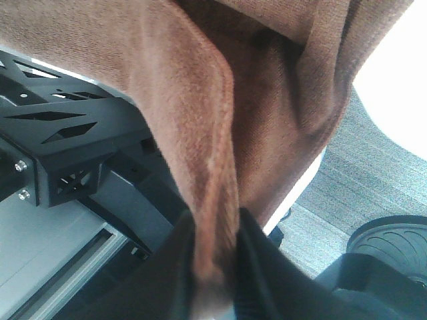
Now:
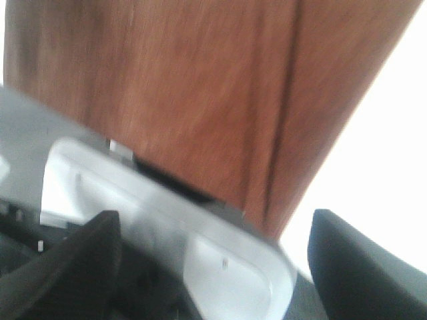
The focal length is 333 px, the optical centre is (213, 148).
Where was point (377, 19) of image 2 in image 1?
out of view
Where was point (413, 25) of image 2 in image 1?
out of view
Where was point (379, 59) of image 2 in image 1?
out of view
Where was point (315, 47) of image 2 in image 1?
out of view
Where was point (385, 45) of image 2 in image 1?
out of view
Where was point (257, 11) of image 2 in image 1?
out of view
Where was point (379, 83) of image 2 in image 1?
out of view
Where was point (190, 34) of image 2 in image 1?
out of view
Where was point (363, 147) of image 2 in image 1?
out of view
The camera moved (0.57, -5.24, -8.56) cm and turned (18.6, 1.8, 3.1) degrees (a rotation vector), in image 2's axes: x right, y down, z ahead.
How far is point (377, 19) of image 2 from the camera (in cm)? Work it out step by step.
Same point in image 1: out of view, so can't triangulate
Depth ≈ 14.6 cm
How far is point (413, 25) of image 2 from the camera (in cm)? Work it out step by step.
Same point in image 1: out of view, so can't triangulate
Depth ≈ 14.3 cm
